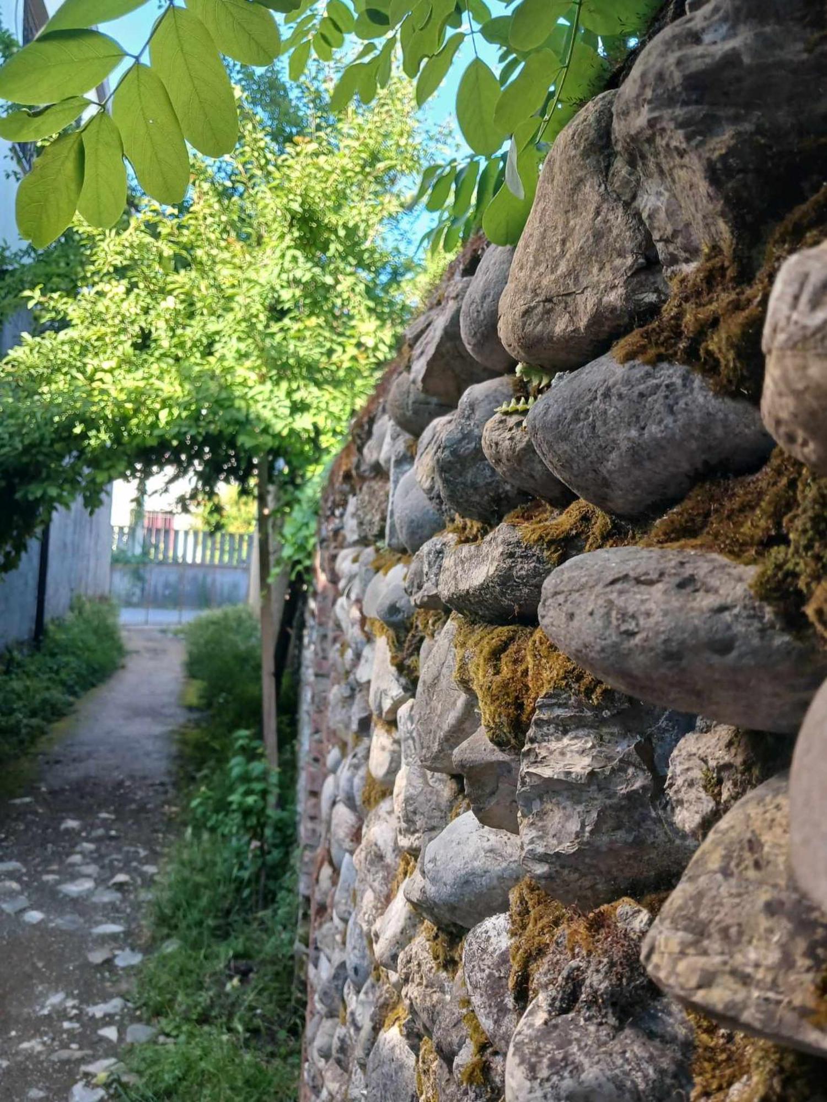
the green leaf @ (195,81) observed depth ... 339 mm
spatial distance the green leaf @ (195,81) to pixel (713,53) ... 143 mm
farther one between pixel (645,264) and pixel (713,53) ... pixel (645,264)
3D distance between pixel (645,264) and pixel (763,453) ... 63 mm
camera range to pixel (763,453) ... 274 mm
